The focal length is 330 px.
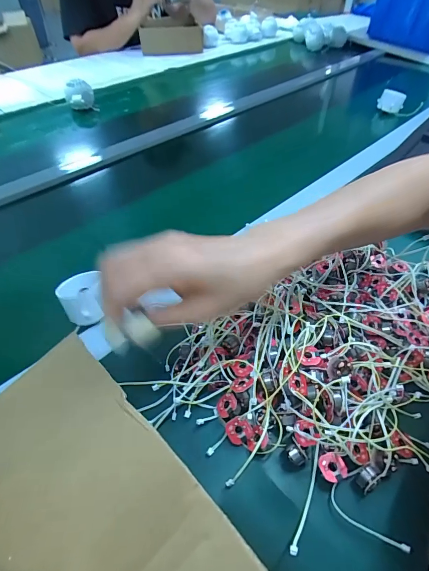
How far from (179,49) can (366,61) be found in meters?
0.670

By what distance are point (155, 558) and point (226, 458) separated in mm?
91

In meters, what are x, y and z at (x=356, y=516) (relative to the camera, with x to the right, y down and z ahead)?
(0.102, 0.167, 0.239)

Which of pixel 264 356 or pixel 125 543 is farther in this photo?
pixel 264 356

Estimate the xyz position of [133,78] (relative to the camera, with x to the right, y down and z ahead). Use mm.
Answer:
(-232, -595, 955)

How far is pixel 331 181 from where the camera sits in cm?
55.9

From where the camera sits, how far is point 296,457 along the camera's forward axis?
253 millimetres

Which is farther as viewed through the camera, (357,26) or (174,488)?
(357,26)

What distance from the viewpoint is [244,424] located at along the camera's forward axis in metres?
0.266

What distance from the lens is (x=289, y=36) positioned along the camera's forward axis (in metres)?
1.326

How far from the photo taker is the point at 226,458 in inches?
10.26

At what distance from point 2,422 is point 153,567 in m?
0.138

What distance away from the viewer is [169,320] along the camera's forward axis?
218 millimetres

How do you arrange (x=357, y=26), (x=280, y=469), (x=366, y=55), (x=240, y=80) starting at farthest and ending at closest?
(x=357, y=26) > (x=366, y=55) > (x=240, y=80) > (x=280, y=469)

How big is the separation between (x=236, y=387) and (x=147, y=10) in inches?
53.89

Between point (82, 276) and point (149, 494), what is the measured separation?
0.754 ft

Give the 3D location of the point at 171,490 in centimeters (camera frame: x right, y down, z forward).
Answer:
(-2.6, 12.2, 19.7)

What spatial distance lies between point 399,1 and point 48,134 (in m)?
1.176

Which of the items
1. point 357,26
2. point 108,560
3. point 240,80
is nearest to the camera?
point 108,560

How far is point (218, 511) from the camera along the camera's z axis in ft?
0.615

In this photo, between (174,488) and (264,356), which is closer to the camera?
(174,488)

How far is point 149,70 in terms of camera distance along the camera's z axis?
0.985 meters

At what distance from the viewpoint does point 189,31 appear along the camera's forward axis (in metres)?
1.144
